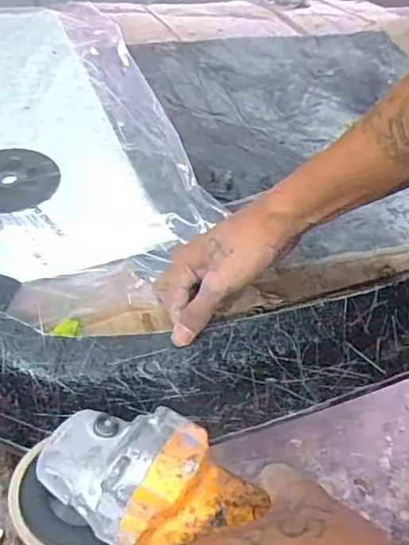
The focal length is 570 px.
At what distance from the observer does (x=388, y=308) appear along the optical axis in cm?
53.8

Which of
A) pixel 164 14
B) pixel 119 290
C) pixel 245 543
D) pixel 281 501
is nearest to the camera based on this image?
pixel 245 543

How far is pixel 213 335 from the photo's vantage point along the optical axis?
0.485m

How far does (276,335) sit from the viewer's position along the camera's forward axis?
0.498 metres

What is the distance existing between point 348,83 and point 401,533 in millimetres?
882

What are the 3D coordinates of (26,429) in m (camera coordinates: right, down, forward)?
(-0.130, 0.114, 0.404)

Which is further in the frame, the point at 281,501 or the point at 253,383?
the point at 253,383

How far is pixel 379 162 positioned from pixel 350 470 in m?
1.009

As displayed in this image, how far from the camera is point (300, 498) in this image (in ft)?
0.917

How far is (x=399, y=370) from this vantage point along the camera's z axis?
1.600 feet

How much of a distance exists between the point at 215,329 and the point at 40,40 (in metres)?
0.506

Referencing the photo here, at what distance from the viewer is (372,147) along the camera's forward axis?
37.3 cm

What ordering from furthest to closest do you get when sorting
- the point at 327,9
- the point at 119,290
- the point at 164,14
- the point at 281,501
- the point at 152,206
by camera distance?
the point at 327,9, the point at 164,14, the point at 152,206, the point at 119,290, the point at 281,501

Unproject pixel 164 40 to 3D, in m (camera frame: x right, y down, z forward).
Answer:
(-0.058, -0.337, 0.872)

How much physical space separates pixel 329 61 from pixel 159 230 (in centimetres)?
50.4

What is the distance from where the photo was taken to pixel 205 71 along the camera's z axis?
83.0 centimetres

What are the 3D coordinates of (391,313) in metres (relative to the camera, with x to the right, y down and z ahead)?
(0.177, 0.039, 0.537)

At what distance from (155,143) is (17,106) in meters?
0.178

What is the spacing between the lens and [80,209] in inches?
22.49

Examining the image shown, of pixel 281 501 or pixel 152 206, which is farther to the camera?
pixel 152 206

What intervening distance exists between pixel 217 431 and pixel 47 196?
30.2 cm

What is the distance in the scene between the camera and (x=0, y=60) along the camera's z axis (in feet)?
2.477

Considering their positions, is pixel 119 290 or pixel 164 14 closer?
pixel 119 290
